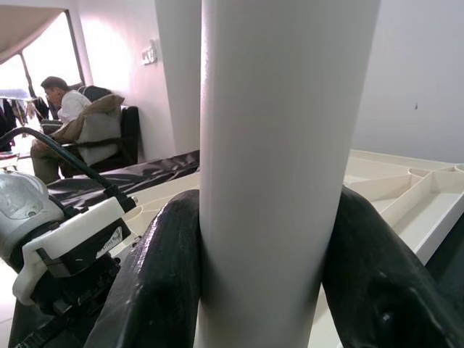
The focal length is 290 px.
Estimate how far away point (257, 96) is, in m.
0.057
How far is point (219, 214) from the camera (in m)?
0.065
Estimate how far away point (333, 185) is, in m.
0.064
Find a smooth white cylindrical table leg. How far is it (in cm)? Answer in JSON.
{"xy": [284, 61], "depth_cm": 5.5}
